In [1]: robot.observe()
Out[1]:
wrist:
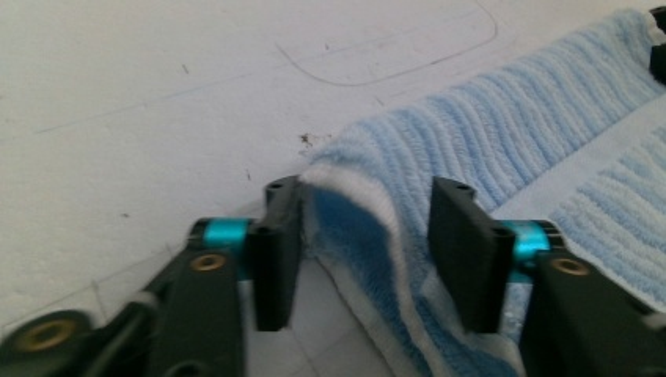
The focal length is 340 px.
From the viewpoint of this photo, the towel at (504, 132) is fifteen centimetres away.
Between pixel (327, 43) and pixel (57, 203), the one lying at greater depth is pixel (327, 43).
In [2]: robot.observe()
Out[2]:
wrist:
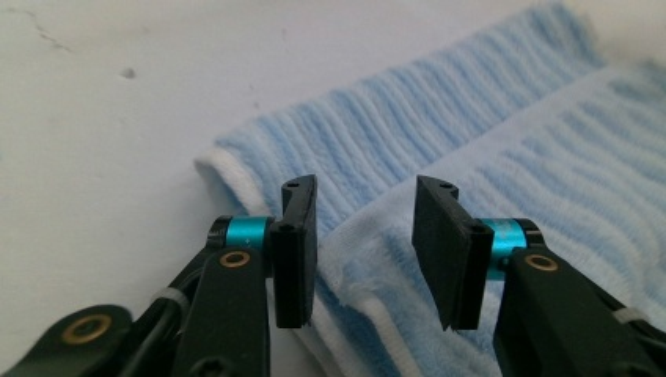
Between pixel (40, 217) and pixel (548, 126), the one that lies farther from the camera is pixel (548, 126).
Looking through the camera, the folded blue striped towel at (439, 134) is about sixteen centimetres away.
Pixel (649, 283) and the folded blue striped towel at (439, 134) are ten centimetres apart.
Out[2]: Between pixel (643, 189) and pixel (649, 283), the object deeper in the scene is pixel (643, 189).
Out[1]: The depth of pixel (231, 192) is eleven centimetres.
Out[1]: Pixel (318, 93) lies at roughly fifteen centimetres from the camera.
